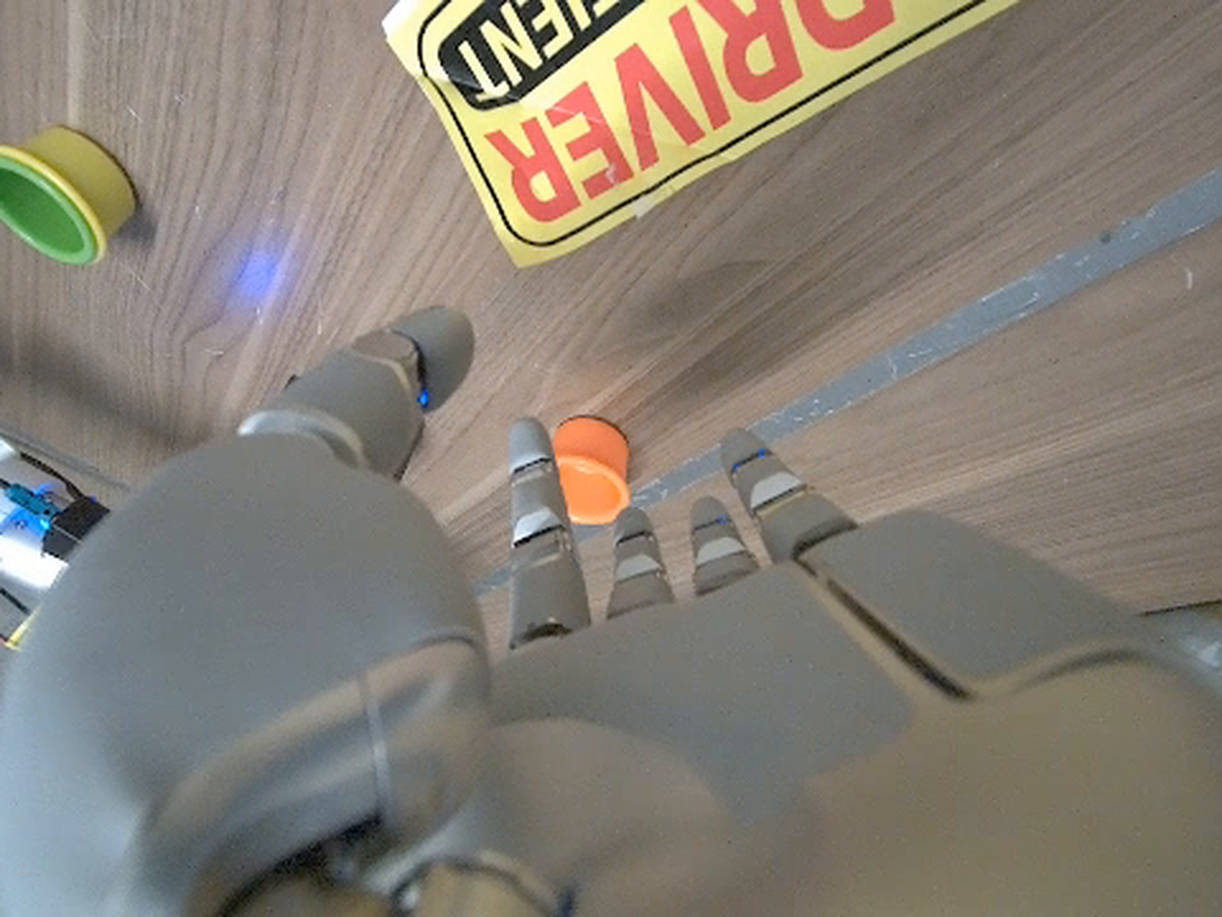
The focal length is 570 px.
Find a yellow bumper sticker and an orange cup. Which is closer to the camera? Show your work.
Yellow bumper sticker: at (602, 98), depth ~ 21.5 cm
Orange cup: at (589, 444), depth ~ 32.5 cm
Depths: 21.5 < 32.5
Closer to the camera: yellow bumper sticker
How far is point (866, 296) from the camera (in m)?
0.25
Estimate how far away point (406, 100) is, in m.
0.23
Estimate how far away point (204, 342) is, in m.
0.38
